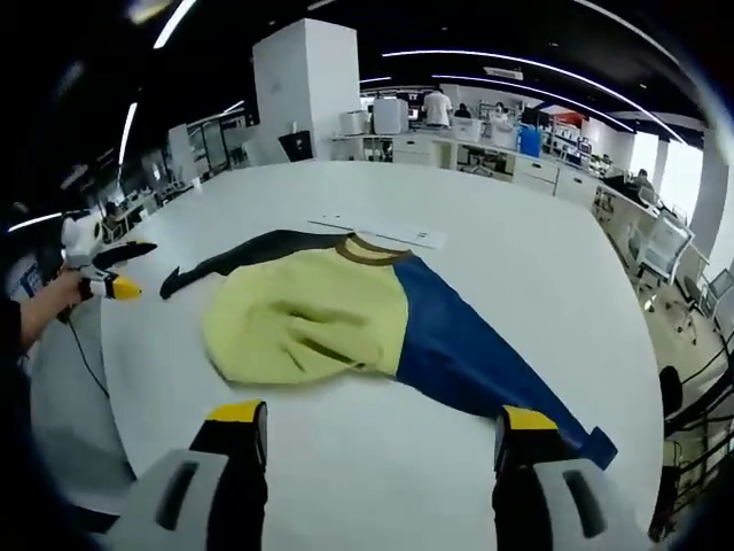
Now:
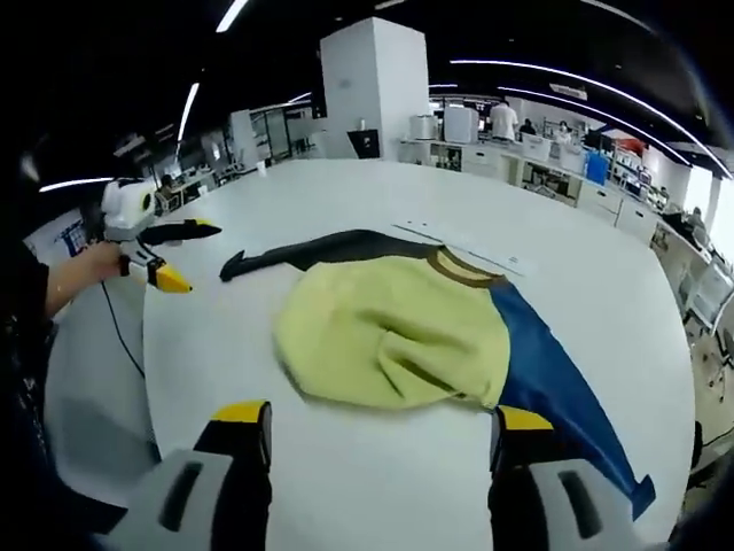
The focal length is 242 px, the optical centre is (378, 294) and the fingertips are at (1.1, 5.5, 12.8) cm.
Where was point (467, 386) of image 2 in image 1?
[363, 356]
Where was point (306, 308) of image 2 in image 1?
[226, 307]
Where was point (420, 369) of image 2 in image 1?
[321, 346]
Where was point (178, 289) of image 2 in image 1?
[131, 295]
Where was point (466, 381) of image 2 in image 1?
[362, 352]
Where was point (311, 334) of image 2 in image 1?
[232, 330]
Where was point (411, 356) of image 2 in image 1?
[313, 336]
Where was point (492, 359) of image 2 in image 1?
[388, 329]
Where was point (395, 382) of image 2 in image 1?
[298, 360]
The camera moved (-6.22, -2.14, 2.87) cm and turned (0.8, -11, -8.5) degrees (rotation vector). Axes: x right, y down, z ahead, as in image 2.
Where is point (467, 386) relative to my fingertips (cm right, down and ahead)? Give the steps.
Match in image 1: (363, 356)
Lens distortion: too large to triangulate
Depth ≈ 19.4 cm
Right of the camera ≈ 7.9 cm
Down from the camera ≈ 8.1 cm
From the fingertips = (right, down, depth) − fingertips = (7.9, 8.1, 19.4) − (1.1, 5.5, 12.8) = (6.8, 2.6, 6.6) cm
Would closing now pinch that exact spot? no
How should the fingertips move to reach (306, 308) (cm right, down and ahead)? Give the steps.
Match in image 1: (226, 307)
Lens distortion: too large to triangulate
Depth ≈ 29.2 cm
Right of the camera ≈ -8.9 cm
Down from the camera ≈ 1.7 cm
From the fingertips = (right, down, depth) − fingertips = (-8.9, 1.7, 29.2) − (1.1, 5.5, 12.8) = (-10.0, -3.8, 16.4) cm
Would closing now pinch that exact spot? no
